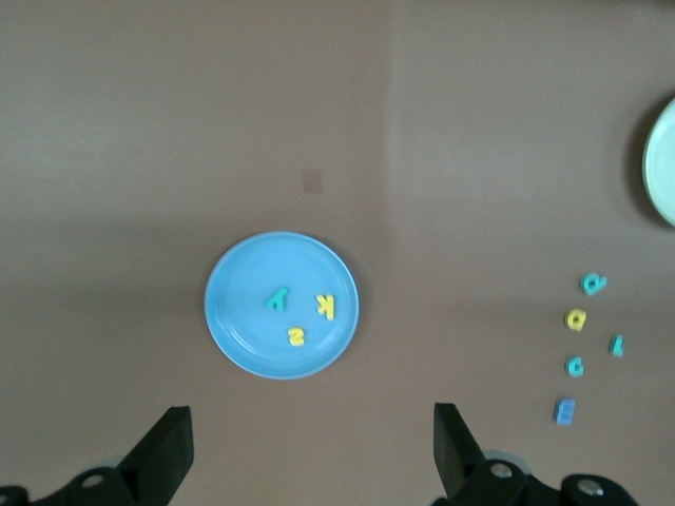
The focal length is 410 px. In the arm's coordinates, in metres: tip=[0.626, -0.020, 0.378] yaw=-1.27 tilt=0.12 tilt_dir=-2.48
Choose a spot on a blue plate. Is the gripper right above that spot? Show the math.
Blue plate: at (282, 306)
Spot straight below the gripper: (320, 248)
Offset right in the image ≈ -0.053 m
Offset up in the image ≈ -0.079 m
Image right, in the arm's axes = (cos(yaw), sin(yaw)) = (cos(-1.27), sin(-1.27)) = (0.296, -0.955)
Image up, in the arm's axes = (-sin(yaw), cos(yaw)) = (0.955, 0.296)
Move = offset right × image right + offset up × image up = -0.053 × (0.296, -0.955) + (-0.079) × (0.955, 0.296) = (-0.091, 0.027) m
New position = tip + move = (0.626, -0.020) + (-0.091, 0.027) = (0.535, 0.007) m
Distance to move = √((-0.091)² + 0.027²) = 0.095 m
Lined up (within 0.02 m)? 0.095 ≥ 0.02, so no
